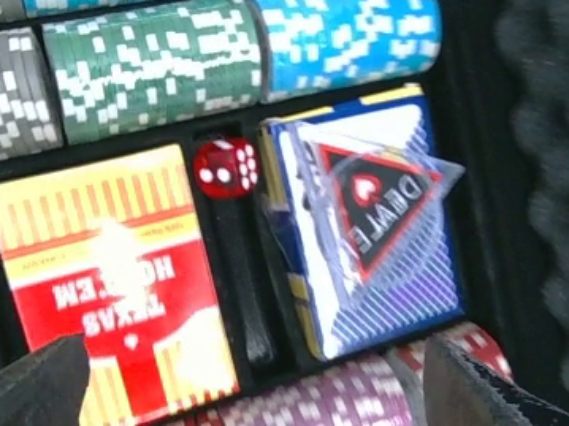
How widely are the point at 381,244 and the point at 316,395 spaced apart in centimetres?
6.0

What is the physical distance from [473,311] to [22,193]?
17.8 cm

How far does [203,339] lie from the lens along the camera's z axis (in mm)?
240

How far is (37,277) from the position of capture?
0.222 m

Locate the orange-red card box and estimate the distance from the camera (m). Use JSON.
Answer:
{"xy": [108, 277], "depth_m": 0.229}

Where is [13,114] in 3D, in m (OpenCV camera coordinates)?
(-0.082, -0.030, 0.209)

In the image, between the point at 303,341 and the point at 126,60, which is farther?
the point at 303,341

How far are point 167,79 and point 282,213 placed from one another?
0.212 ft

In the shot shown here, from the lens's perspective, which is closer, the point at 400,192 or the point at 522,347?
the point at 400,192

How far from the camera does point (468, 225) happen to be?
0.271 meters

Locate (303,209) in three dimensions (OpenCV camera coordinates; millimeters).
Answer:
(7, -1, 247)

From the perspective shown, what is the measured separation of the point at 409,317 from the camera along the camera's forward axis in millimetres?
267

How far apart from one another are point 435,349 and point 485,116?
15.3 cm

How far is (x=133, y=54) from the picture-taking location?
0.717 ft

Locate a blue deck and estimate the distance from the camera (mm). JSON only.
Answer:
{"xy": [414, 295], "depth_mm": 267}

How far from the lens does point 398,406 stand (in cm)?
25.1

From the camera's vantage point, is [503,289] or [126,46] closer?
[126,46]

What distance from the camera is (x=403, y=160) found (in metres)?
0.253

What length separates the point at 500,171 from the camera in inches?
10.65
